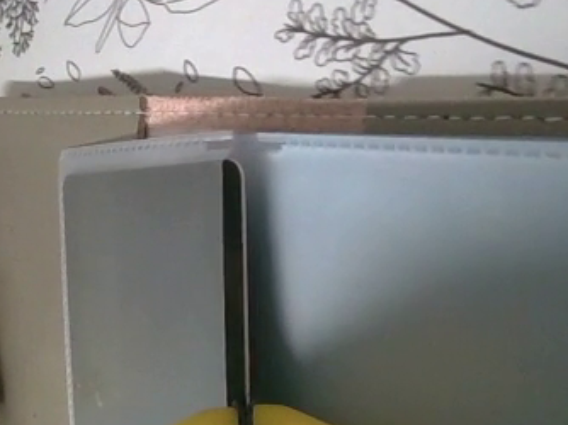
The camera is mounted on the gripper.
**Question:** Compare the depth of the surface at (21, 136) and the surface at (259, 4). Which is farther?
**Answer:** surface at (21, 136)

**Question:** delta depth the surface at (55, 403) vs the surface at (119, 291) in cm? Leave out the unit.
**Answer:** 2.3

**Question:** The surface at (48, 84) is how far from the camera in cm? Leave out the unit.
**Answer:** 14.4

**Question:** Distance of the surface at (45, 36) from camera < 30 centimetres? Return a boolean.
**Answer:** True

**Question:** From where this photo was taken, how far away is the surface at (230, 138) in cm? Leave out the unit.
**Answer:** 10.2

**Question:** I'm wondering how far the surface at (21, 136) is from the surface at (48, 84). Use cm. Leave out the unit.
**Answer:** 1.4

